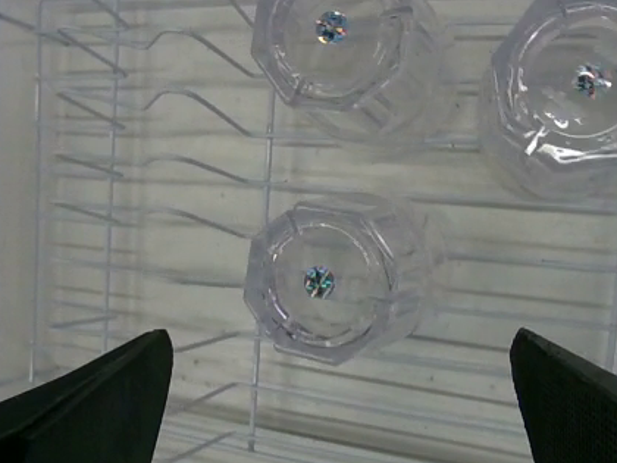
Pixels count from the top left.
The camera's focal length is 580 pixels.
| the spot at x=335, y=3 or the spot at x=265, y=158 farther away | the spot at x=265, y=158 |
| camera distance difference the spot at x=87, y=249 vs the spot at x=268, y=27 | 177mm |
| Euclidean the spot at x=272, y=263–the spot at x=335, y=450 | 168mm |
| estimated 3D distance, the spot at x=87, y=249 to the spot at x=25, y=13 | 170mm |
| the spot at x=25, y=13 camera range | 420mm |
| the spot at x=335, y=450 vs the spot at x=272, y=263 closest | the spot at x=272, y=263 |
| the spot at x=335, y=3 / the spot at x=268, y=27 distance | 28mm |
